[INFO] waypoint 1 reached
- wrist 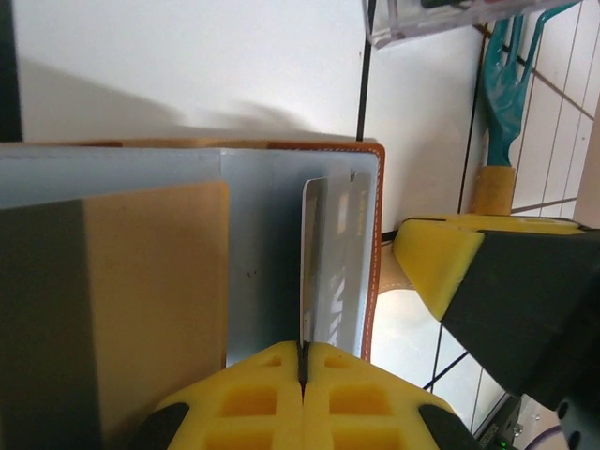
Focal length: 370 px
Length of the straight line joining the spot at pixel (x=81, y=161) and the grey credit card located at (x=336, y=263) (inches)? 3.0 inches
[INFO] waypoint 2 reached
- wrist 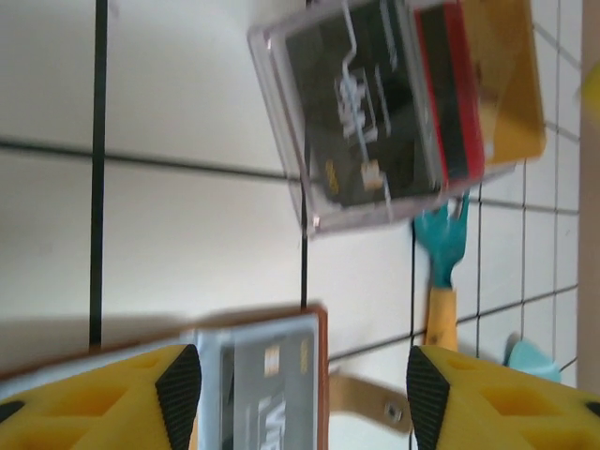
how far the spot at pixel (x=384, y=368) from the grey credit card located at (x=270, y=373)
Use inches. 4.0 inches
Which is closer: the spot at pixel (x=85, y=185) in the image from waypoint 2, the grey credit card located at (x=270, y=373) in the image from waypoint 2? the spot at pixel (x=85, y=185) in the image from waypoint 2
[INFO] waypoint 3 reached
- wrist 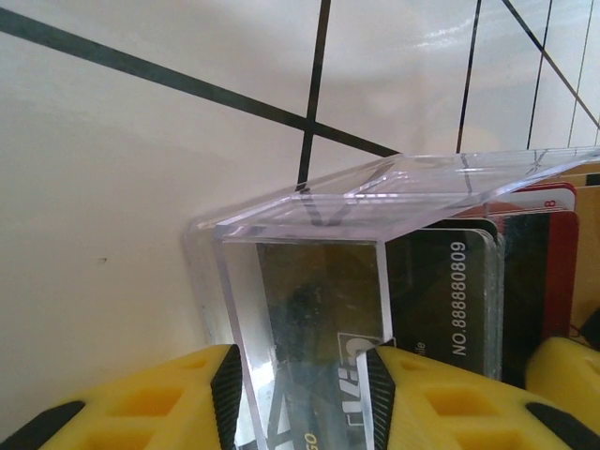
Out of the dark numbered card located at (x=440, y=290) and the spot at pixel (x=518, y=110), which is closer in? the dark numbered card located at (x=440, y=290)
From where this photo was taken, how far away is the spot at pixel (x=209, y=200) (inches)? 3.7 inches
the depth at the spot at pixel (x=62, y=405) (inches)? 2.5 inches
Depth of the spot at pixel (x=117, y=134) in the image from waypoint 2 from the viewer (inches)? 5.5 inches
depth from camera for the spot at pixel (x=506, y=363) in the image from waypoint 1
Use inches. 4.9 inches
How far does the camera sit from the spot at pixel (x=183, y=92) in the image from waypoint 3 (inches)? 3.4 inches
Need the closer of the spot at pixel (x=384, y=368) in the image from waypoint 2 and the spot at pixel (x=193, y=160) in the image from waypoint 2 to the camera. the spot at pixel (x=193, y=160) in the image from waypoint 2
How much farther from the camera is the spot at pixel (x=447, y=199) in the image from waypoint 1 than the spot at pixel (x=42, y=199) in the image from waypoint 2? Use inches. 2.7 inches
